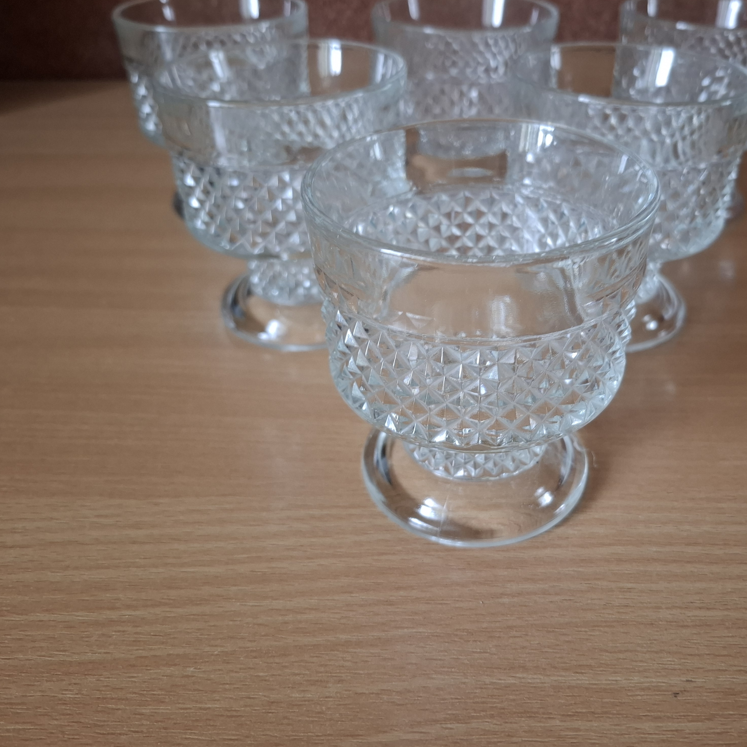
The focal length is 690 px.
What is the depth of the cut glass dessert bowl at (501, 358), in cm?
18.6
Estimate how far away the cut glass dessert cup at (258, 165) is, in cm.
25.4
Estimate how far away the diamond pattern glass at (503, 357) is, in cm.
18.6
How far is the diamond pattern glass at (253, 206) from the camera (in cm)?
25.4
